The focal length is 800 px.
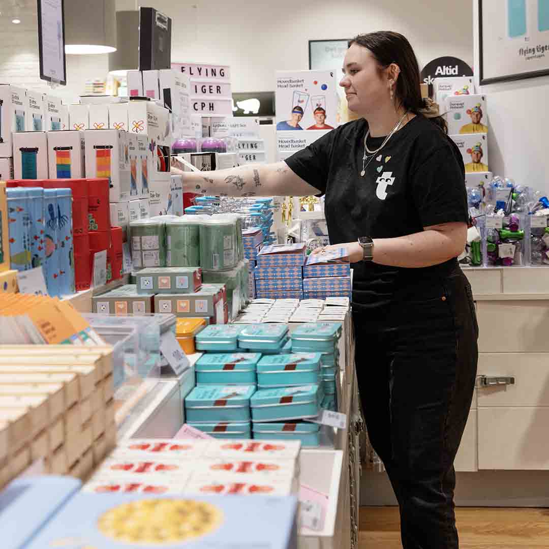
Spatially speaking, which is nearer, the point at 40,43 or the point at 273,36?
the point at 40,43

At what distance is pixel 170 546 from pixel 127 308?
1.59 m

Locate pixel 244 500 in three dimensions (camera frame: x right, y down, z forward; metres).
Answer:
(-0.04, 0.28, 1.00)

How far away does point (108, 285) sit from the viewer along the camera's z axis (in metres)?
2.54

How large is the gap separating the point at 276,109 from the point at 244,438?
4.82 metres

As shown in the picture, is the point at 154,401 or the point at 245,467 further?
the point at 154,401

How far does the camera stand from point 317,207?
5.74 m

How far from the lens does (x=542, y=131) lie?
4.55 m

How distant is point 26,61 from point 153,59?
20.8ft

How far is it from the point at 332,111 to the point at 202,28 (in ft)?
20.3

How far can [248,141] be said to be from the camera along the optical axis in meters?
5.84

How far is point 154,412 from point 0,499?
69cm

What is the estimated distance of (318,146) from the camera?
118 inches

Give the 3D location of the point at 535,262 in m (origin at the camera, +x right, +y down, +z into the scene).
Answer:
(1.32, -0.06, 4.02)

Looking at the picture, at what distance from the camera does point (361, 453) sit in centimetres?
408

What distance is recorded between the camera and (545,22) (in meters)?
4.39

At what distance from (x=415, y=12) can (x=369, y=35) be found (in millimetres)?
9309

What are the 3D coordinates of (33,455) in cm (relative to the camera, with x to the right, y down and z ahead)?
(-32, 24, 106)

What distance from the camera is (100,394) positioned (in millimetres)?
1294

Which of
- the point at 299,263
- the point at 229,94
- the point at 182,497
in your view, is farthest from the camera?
the point at 229,94

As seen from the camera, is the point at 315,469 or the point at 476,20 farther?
the point at 476,20

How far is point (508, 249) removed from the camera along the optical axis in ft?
13.1

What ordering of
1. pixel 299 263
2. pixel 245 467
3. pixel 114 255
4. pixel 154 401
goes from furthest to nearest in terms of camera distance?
pixel 299 263 > pixel 114 255 > pixel 154 401 > pixel 245 467
